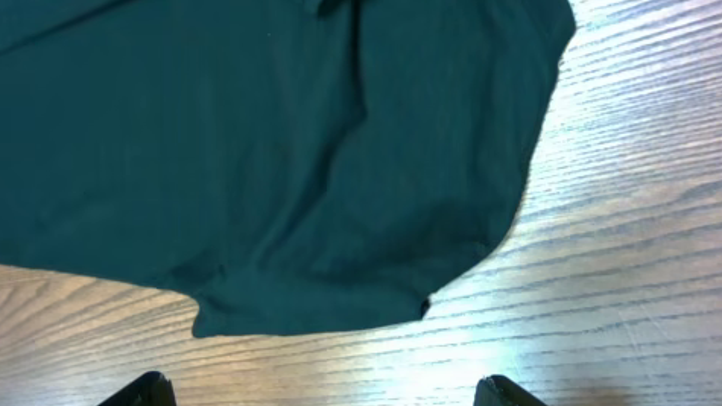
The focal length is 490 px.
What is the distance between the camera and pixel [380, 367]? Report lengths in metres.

~0.321 metres

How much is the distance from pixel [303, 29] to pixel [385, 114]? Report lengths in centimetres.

~7.1 centimetres

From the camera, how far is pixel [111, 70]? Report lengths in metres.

~0.368 metres

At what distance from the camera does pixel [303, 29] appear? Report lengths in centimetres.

~29.5 centimetres

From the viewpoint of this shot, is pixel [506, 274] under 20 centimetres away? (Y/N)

N

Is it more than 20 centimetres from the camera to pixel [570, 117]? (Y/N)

Y

